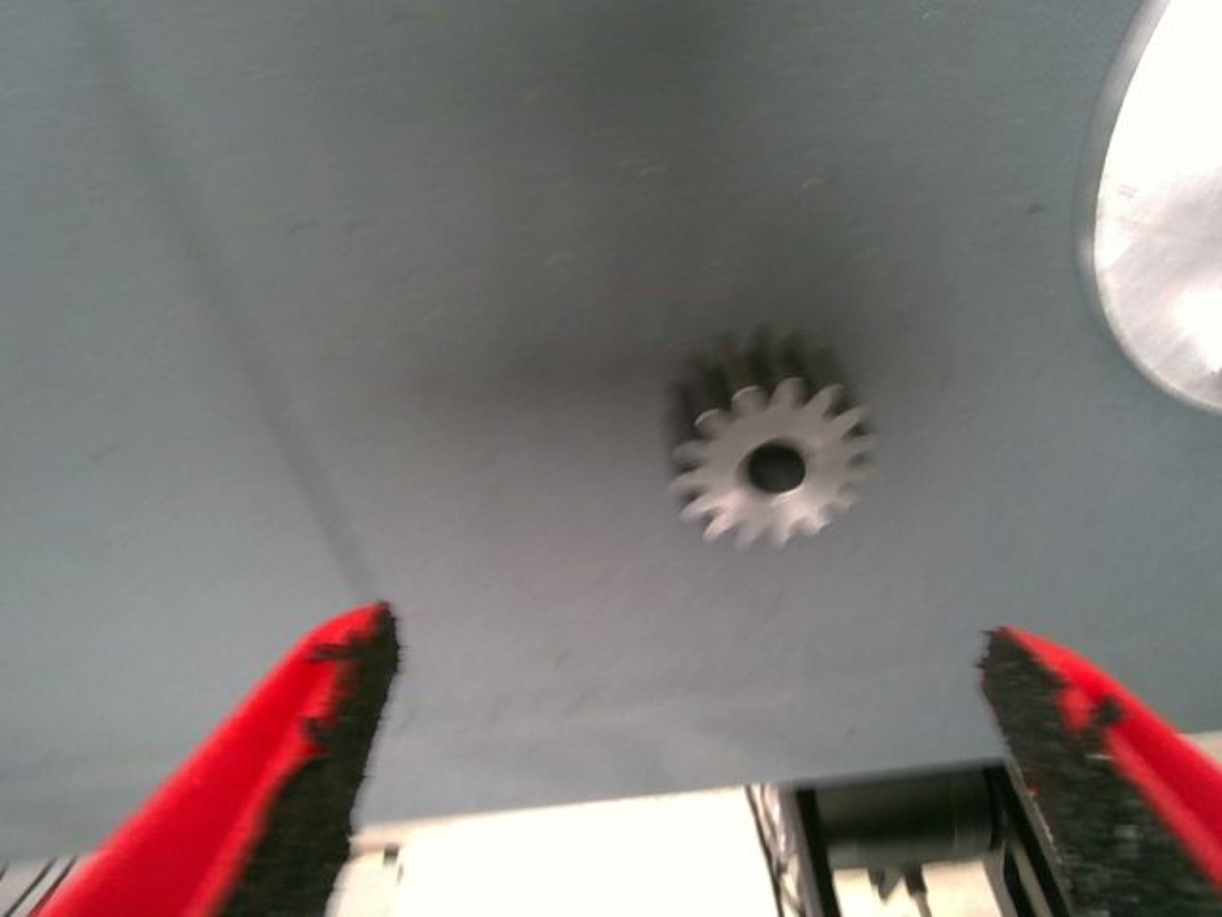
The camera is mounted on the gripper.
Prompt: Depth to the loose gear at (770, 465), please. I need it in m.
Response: That's 0.154 meters.

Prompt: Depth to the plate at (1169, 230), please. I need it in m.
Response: That's 0.144 meters.

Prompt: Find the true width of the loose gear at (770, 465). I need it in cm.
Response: The loose gear at (770, 465): about 3.7 centimeters.

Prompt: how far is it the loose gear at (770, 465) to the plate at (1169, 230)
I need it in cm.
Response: My estimate is 9.0 centimeters.

